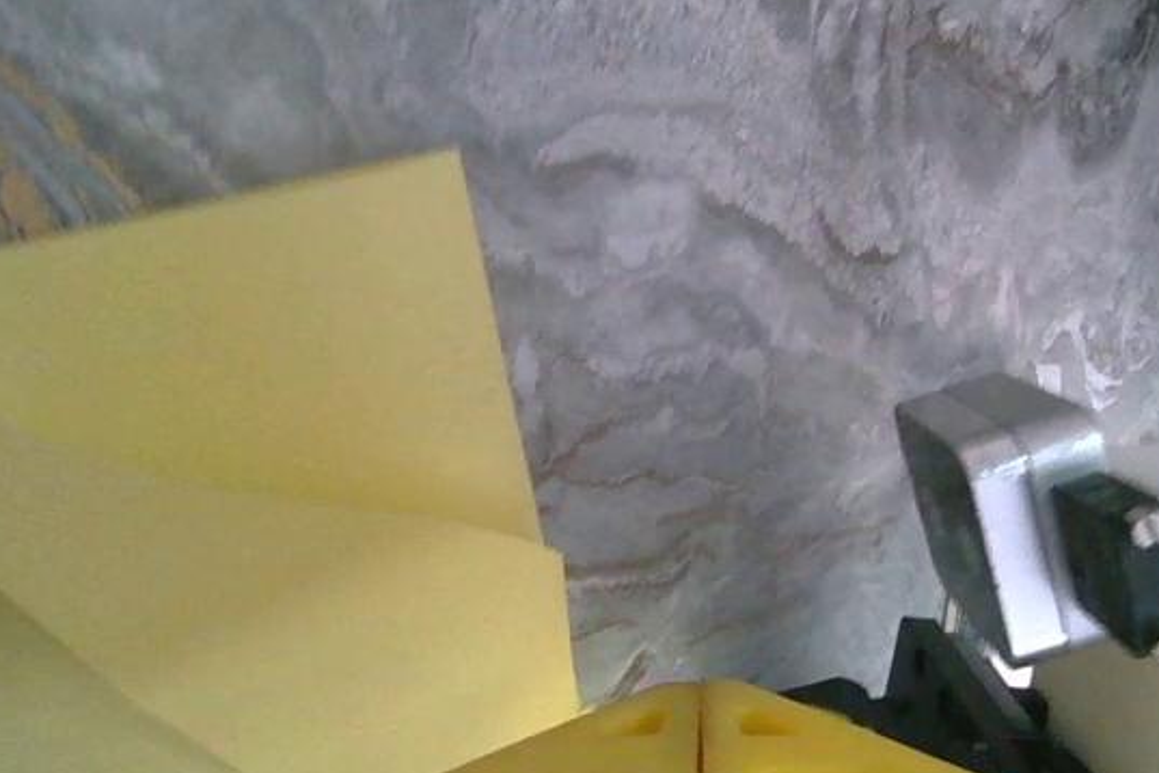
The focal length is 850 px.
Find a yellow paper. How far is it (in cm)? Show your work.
Pixel: (288, 342)
Edges: (55, 439), (498, 343)
Span in pixels = √((498 − 55)² + (439 − 343)²) = 453 px
Real span ≈ 5.8 cm
Distance from the camera = focal length × real span ÷ span in pixels = 850 × 5.8 ÷ 453 = 10.9 cm
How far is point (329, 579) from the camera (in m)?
0.118
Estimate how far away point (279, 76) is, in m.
0.102
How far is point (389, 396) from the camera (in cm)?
12.0
